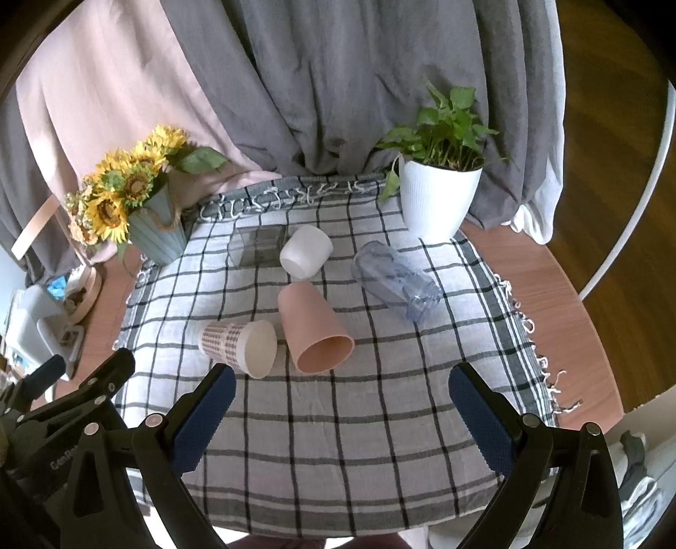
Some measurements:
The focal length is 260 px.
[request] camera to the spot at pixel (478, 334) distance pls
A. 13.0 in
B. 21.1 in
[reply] A
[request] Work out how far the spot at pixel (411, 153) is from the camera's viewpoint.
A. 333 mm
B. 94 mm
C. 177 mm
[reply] A
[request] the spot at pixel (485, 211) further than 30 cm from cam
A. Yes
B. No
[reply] A
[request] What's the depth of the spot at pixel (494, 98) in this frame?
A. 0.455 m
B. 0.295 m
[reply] B
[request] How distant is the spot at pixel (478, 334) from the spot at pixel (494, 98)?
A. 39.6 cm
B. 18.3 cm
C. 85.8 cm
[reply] A
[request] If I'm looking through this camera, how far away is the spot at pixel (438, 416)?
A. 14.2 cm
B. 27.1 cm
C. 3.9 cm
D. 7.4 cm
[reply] B
